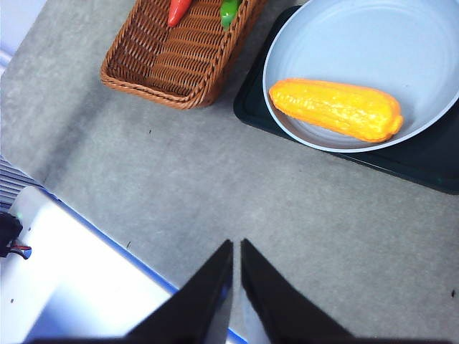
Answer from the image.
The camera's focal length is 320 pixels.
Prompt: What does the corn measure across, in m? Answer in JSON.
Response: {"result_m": 0.044}

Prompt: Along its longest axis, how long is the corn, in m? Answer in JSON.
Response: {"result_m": 0.132}

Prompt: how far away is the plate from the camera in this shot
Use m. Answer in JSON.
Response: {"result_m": 0.348}

